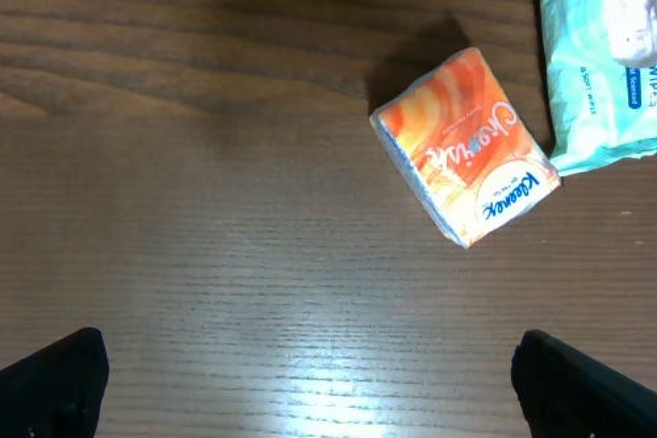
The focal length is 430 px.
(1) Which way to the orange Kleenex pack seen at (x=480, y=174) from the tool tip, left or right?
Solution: Right, no doubt.
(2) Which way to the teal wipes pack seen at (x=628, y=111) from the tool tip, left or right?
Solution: Right, no doubt.
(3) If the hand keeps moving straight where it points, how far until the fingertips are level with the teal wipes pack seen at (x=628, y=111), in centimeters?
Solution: About 10.8cm along the axis.
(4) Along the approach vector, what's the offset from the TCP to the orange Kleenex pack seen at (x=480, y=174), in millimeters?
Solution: Approx. 98mm.
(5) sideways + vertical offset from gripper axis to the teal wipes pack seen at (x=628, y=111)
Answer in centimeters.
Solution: Shift 13.6cm right and 2.8cm up.
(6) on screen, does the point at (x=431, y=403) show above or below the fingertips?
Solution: The point at (x=431, y=403) appears below the fingertips in the picture.
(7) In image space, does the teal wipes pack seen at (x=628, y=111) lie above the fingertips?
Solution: Yes.
